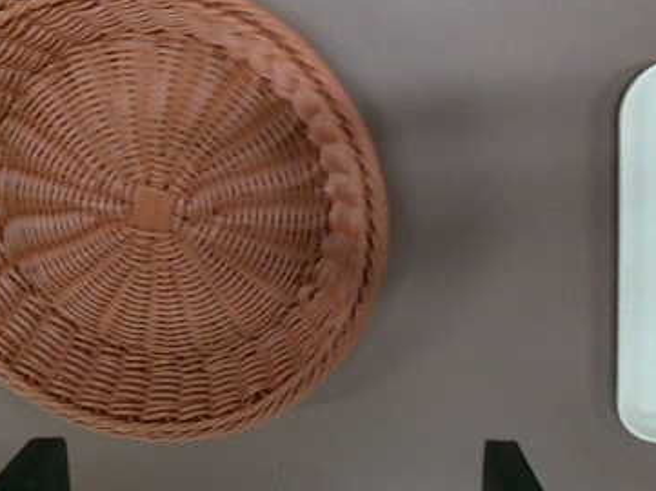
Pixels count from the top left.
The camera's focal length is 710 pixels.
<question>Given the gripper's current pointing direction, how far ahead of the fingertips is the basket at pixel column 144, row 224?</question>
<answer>30.1 cm or so.</answer>
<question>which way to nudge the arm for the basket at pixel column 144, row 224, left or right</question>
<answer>Left, as far as I can tell.</answer>
